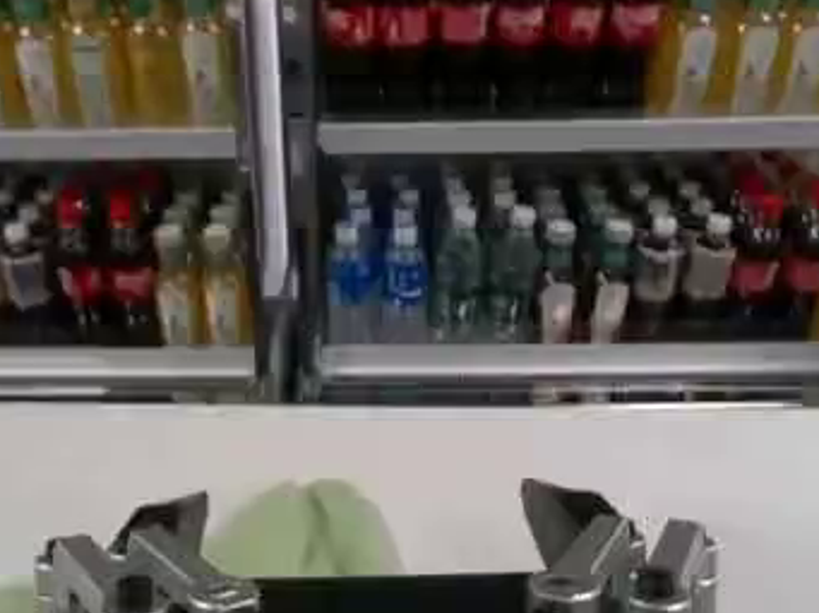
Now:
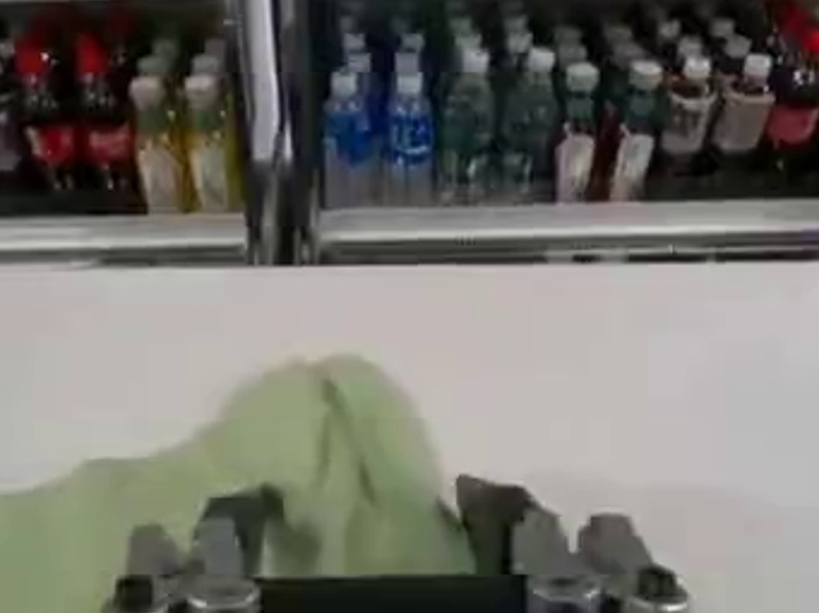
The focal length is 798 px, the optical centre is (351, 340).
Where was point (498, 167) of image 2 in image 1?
[486, 308]
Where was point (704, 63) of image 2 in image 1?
[671, 221]
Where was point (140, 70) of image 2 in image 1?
[164, 219]
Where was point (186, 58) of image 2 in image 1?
[205, 210]
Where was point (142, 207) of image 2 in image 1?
[160, 341]
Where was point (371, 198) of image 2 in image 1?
[370, 335]
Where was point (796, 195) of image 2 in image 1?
[763, 339]
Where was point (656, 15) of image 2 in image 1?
[629, 178]
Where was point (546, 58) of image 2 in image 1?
[528, 215]
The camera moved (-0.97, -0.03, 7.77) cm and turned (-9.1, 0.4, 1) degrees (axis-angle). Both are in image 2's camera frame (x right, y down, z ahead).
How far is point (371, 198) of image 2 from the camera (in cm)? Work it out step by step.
Same point in image 1: (370, 335)
Lens distortion: small
With the camera's turn undone = (370, 335) rotated by (9.1, -0.4, -1) degrees = (363, 207)
Disparity in y = 207 - 198 = 9 px, too small to triangulate
Estimated depth ≈ 110.4 cm
